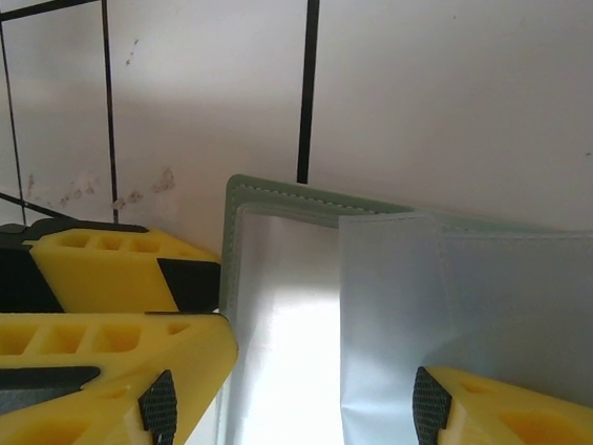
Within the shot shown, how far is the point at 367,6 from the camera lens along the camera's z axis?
10.4 centimetres

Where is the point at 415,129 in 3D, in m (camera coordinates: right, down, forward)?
(0.029, -0.022, 0.102)

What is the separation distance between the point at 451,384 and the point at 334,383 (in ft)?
0.178

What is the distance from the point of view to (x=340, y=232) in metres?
0.113

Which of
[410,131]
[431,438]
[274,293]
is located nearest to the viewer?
[431,438]

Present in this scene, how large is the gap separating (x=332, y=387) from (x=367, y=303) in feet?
0.112

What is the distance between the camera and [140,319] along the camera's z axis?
10.4 centimetres

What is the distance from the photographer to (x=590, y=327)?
85 millimetres

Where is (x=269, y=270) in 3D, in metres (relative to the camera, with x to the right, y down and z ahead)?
(-0.009, 0.015, 0.131)

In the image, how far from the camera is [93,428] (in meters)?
0.063

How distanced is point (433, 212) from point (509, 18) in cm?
4.3

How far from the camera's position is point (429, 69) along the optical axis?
0.322 ft

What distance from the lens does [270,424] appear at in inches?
5.72

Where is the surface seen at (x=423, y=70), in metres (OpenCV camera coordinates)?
(0.030, -0.035, 0.099)

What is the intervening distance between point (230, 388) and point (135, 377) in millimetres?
79

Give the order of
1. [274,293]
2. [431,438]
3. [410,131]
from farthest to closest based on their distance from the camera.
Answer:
[274,293] → [410,131] → [431,438]

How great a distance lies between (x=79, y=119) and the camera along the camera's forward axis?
0.621 feet

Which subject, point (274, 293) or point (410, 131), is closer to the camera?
point (410, 131)

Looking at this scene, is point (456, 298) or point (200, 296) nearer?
point (456, 298)

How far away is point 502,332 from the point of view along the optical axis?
0.092 meters

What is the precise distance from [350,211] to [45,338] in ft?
0.266

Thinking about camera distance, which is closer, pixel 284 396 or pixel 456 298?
pixel 456 298
